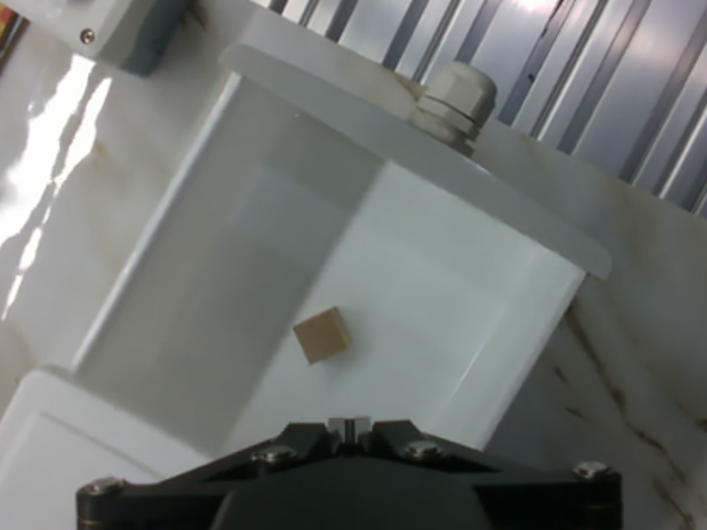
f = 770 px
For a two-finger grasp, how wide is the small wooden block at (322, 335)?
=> 2.2 cm.
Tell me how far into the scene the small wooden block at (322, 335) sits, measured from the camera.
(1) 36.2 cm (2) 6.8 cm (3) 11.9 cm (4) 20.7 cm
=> (1) 36.2 cm
